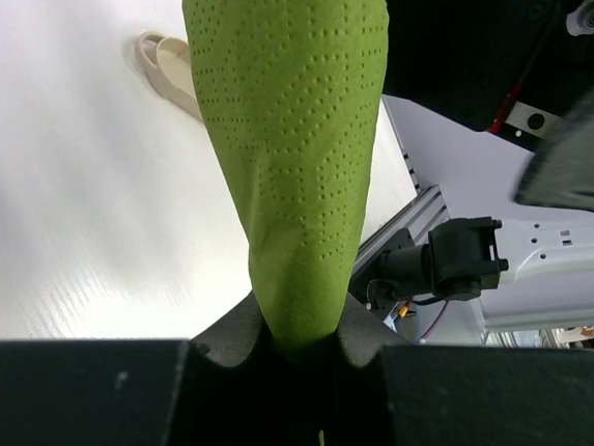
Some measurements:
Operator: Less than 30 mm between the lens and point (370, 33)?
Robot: No.
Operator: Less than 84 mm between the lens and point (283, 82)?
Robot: Yes.
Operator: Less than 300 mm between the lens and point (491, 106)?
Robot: Yes.
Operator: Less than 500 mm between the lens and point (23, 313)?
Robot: Yes.
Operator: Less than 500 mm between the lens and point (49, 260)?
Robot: Yes.
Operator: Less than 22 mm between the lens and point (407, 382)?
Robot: No.
